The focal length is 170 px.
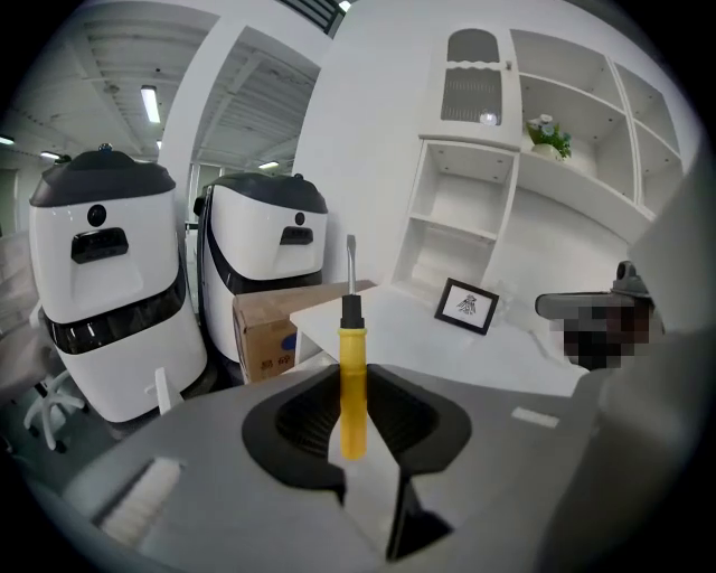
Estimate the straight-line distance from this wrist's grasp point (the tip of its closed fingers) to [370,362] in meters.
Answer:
0.14

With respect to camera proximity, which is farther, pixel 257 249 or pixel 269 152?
pixel 269 152

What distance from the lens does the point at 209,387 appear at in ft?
1.79

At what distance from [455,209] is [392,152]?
441mm

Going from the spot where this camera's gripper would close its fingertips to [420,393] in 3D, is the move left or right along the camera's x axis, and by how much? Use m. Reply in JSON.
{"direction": "right", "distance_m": 0.019}

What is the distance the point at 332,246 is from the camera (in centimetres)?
104.5

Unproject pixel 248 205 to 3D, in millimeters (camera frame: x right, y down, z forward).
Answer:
(-359, -267, 496)

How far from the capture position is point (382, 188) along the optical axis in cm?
78.7

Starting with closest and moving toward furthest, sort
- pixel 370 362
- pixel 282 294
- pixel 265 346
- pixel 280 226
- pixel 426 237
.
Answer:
pixel 370 362
pixel 265 346
pixel 282 294
pixel 280 226
pixel 426 237

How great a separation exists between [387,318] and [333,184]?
95.3cm

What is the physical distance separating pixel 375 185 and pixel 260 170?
5.32m

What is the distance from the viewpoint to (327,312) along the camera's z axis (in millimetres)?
336

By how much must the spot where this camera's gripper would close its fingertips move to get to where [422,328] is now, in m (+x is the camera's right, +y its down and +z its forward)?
(0.146, 0.049, 0.246)

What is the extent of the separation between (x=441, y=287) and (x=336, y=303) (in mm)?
505

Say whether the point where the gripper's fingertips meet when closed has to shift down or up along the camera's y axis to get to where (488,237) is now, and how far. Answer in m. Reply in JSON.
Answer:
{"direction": "up", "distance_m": 0.171}

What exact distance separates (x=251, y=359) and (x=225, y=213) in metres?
0.52

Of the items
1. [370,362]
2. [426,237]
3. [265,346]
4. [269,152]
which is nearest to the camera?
[370,362]

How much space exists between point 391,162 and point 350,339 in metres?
0.92

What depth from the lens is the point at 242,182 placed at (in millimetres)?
492

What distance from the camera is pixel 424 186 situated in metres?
0.49

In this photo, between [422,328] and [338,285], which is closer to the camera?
[422,328]

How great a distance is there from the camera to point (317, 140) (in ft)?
3.35

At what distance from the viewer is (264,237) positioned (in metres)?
0.56

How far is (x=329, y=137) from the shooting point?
3.102ft

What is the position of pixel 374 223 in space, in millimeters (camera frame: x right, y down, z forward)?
(107, -312, 847)

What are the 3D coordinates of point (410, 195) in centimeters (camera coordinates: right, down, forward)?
(17.3, -26.9, 46.8)

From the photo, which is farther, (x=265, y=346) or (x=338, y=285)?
(x=338, y=285)
